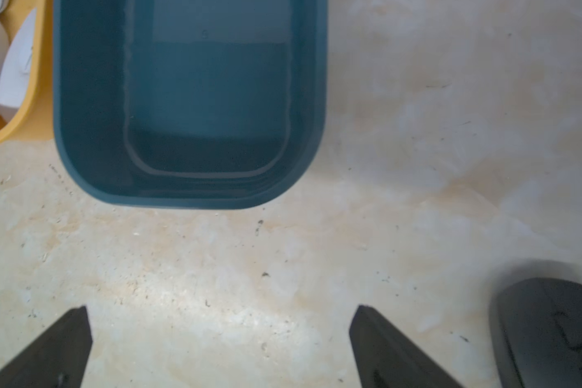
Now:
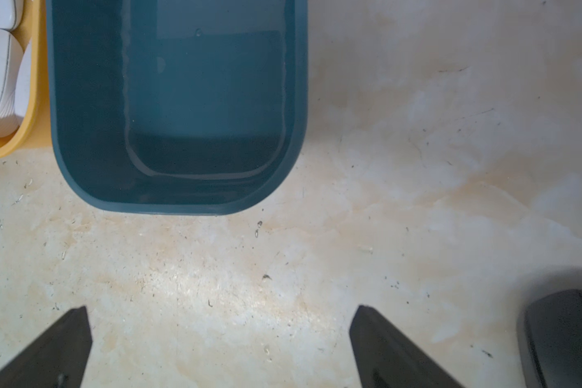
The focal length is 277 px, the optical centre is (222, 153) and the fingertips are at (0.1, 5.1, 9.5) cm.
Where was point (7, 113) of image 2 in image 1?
out of view
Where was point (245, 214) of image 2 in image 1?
[247, 212]
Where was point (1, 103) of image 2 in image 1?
out of view
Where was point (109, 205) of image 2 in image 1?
[112, 197]
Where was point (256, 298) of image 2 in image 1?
[255, 296]
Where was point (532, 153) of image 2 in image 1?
[501, 161]
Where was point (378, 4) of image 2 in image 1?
[374, 23]
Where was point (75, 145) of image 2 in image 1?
[77, 135]
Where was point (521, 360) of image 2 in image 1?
[493, 342]
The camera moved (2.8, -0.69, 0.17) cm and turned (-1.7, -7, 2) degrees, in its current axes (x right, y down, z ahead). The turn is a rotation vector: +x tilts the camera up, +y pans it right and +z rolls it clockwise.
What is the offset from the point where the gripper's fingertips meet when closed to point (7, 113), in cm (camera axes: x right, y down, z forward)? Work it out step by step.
In image 1: out of view, so can't triangulate
Depth ≈ 25.2 cm
Right of the camera ≈ -19.6 cm
Down from the camera ≈ -3.4 cm
From the fingertips = (right, down, depth) - fingertips = (-19.6, -3.4, 25.2) - (0.1, 5.1, 9.5) = (-19.7, -8.5, 15.7) cm
Between the fingers? no
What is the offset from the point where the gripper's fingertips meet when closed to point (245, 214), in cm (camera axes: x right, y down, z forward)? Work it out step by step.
In image 1: (247, 212)
Lens distortion: small
Without the rotation = (247, 212) rotated by (1.7, 7, -2) degrees = (283, 203)
Shift in x = 283 - 245 = 38 px
Pixels from centre = 283 - 222 = 61 px
Depth = (focal length × move right - pixels from centre × move ahead) / shift = (277 × 2.8 - 61 × 0.17) / 38 = (775.6 - 10.37) / 38 = 765.23 / 38 = 20.1 cm
Right of the camera ≈ 1.7 cm
Down from the camera ≈ 4.1 cm
From the fingertips = (right, down, depth) - fingertips = (1.7, 4.1, 20.1) - (0.1, 5.1, 9.5) = (1.6, -1.0, 10.6) cm
Between the fingers? no
